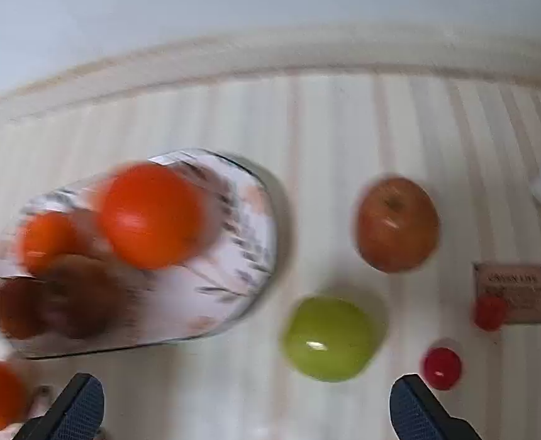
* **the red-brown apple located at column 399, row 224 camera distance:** 23.7 cm.
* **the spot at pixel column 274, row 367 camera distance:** 26.3 cm.
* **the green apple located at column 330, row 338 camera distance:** 22.4 cm.
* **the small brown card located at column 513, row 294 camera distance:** 25.7 cm.
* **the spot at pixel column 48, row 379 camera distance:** 28.1 cm.
